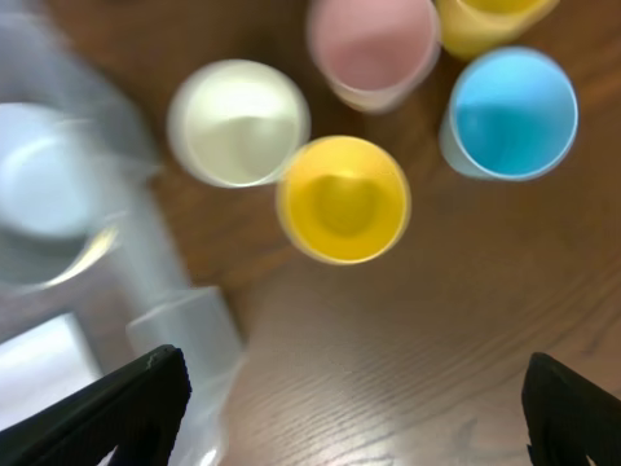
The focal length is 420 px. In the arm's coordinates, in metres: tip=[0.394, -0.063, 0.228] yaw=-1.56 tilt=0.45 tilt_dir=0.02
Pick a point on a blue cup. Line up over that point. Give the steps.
Blue cup: pixel (510, 124)
Going straight down, the gripper lands at: (352, 281)
Error right in the picture: about 0.118 m
Error up in the picture: about 0.121 m
Picture right, in the arm's axes = (cos(yaw), sin(yaw)) = (cos(-1.56), sin(-1.56)) = (0.011, -1.000)
Picture up, in the arm's axes = (-sin(yaw), cos(yaw)) = (1.000, 0.011)
Move = error right * picture right + error up * picture up = 0.118 * (0.011, -1.000) + 0.121 * (1.000, 0.011) = (0.122, -0.117) m
Target = tip + move = (0.394, -0.063) + (0.122, -0.117) = (0.516, -0.180) m
Distance to move = sqrt(0.122^2 + (-0.117)^2) = 0.169 m
Lined up already (within 0.02 m)? 0.169 >= 0.02, so no
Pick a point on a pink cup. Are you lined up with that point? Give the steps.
Pink cup: pixel (371, 36)
Going straight down, the gripper lands at: (352, 281)
Error right in the picture: about 0.014 m
Error up in the picture: about 0.189 m
Picture right, in the arm's axes = (cos(yaw), sin(yaw)) = (cos(-1.56), sin(-1.56)) = (0.011, -1.000)
Picture up, in the arm's axes = (-sin(yaw), cos(yaw)) = (1.000, 0.011)
Move = error right * picture right + error up * picture up = 0.014 * (0.011, -1.000) + 0.189 * (1.000, 0.011) = (0.189, -0.012) m
Target = tip + move = (0.394, -0.063) + (0.189, -0.012) = (0.583, -0.075) m
Distance to move = sqrt(0.189^2 + (-0.012)^2) = 0.189 m
Lined up (within 0.02 m)? 0.189 >= 0.02, so no
